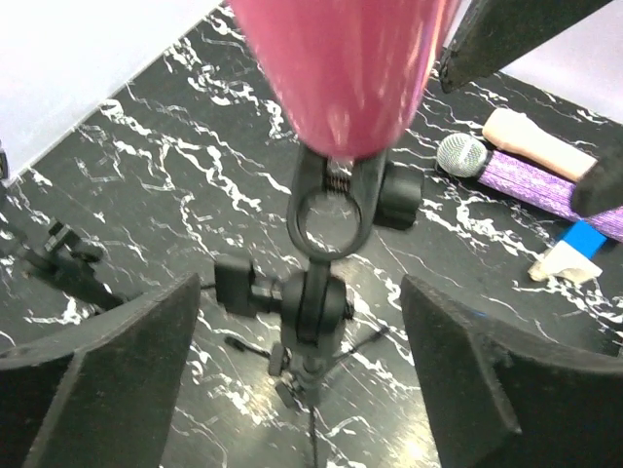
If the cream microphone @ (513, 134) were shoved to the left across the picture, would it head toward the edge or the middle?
the middle
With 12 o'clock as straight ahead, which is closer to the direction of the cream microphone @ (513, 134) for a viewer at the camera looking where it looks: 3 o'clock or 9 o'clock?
3 o'clock
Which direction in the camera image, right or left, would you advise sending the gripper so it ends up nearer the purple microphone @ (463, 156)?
right
